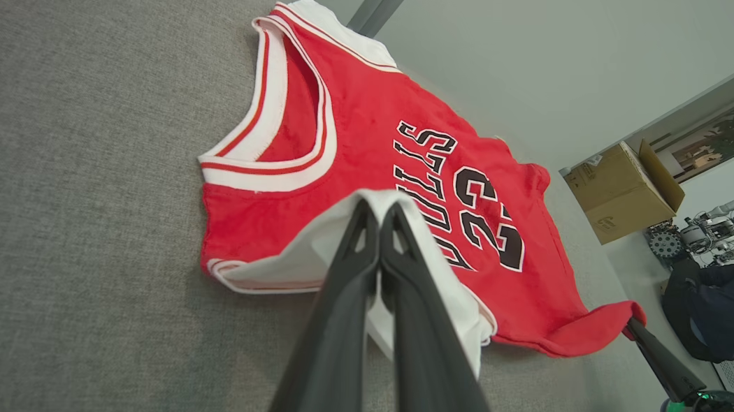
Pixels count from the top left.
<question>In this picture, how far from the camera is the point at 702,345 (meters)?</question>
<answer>Roughly 1.600 m</answer>
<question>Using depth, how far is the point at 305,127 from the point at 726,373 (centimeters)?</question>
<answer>Roughly 274.1 cm</answer>
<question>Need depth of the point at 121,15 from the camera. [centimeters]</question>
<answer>Roughly 18.4 cm</answer>
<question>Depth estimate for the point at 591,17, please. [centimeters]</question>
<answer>Roughly 68.3 cm</answer>
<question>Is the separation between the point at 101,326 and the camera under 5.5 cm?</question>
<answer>No</answer>
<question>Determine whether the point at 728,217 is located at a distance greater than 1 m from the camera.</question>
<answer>Yes</answer>
